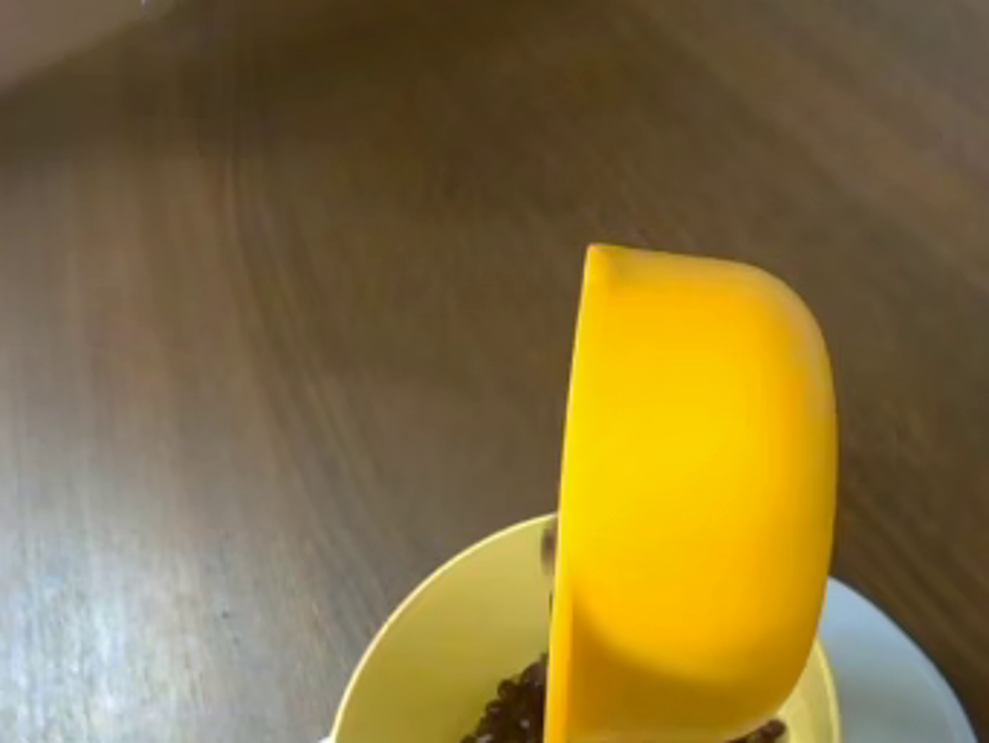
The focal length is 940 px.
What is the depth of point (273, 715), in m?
0.339
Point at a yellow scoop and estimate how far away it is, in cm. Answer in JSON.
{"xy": [698, 466], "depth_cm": 9.4}
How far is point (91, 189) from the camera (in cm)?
62.2
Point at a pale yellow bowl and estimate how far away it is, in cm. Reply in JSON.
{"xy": [461, 637], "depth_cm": 25.4}
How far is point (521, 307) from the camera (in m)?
0.425
